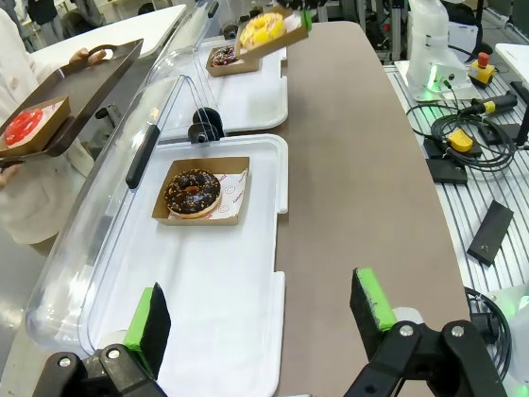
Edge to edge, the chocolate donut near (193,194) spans nine centimetres.
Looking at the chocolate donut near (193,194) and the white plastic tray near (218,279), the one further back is the chocolate donut.
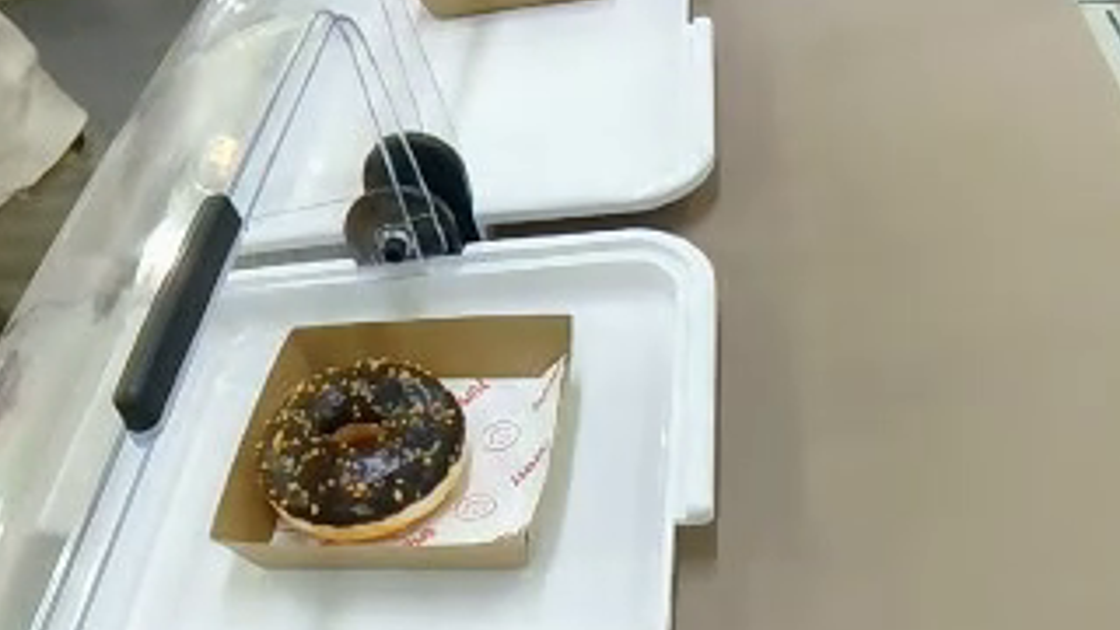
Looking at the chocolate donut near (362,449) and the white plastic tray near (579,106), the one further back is the white plastic tray.
